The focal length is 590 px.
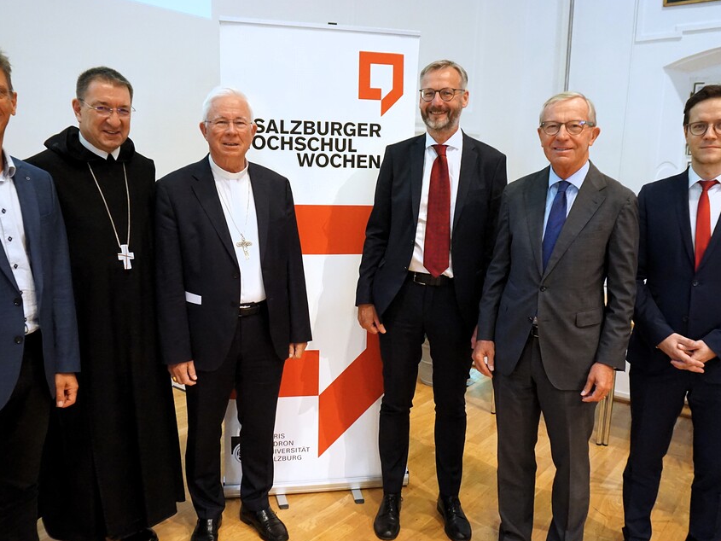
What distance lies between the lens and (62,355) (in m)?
1.82

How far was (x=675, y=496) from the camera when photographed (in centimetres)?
290

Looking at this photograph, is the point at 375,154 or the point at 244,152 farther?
the point at 375,154

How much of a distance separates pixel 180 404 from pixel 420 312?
2.19 metres

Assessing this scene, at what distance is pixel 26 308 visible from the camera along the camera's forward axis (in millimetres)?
1742

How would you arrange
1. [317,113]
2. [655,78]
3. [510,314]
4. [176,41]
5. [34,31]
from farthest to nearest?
[655,78]
[176,41]
[34,31]
[317,113]
[510,314]

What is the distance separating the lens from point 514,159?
17.1 ft

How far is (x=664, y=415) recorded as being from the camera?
2.14 metres

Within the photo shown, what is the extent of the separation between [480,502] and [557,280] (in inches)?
53.6

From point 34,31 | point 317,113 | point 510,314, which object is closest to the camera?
point 510,314

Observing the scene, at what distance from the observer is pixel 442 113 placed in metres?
2.23

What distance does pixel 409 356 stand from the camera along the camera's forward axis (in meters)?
2.39

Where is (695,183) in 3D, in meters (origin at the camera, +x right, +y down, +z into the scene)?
(1.18, -0.30, 2.07)

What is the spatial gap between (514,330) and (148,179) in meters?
1.42

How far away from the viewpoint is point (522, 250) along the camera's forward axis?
2.00 meters

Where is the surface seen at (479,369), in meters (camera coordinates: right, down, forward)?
(0.44, 0.36, 2.14)

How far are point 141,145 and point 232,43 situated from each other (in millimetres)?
1512

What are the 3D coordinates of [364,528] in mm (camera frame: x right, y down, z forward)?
(18, 1114, 2520)

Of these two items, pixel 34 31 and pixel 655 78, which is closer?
pixel 34 31

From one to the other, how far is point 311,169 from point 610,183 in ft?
4.03

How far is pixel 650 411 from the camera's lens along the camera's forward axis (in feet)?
7.07

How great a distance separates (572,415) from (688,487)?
4.97ft
